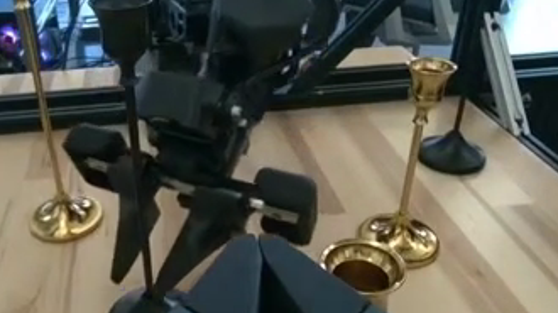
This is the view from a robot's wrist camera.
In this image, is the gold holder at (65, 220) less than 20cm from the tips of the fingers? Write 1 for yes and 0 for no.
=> 0
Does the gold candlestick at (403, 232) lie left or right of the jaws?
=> right
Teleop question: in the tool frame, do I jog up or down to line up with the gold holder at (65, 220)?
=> down
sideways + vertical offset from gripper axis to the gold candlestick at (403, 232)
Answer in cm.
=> right: 15.6cm, down: 15.9cm
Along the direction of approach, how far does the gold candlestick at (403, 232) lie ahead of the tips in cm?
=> 33.0cm
